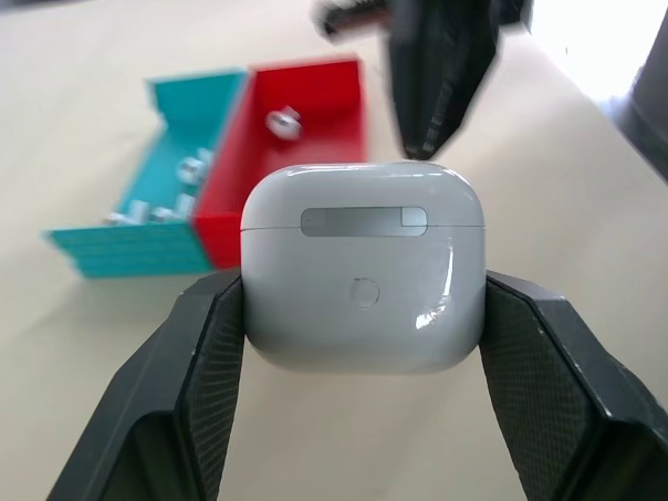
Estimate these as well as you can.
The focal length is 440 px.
<question>How far is the spot at pixel (519, 319) from me, looking through this camera? Report lengths in m. Roughly is fine. Tell me briefly.</question>
<answer>Depth: 0.08 meters.</answer>
<question>Of the spot at pixel (267, 215) and the spot at pixel (54, 316), which is a longer way from the camera? Tell me briefly.</question>
<answer>Looks like the spot at pixel (54, 316).</answer>
<question>How far away does the spot at pixel (415, 181) sit from the point where this was shot? Report lengths in m. Roughly is fine. Tell me briefly.</question>
<answer>The camera is 0.09 meters from the spot at pixel (415, 181).</answer>
<question>Compute the depth of the spot at pixel (144, 265) in camera coordinates. Report lengths in m. Roughly is fine. Tell me briefly.</question>
<answer>Roughly 0.27 meters.</answer>
<question>Check whether the spot at pixel (180, 94) lies at a greater depth than the spot at pixel (290, 320).</question>
<answer>Yes.</answer>
<question>Measure the spot at pixel (54, 316) to the spot at pixel (290, 320), straight line. Report lengths in m. Roughly is fine. Tell me briefly.</question>
<answer>Best guess: 0.24 meters.</answer>
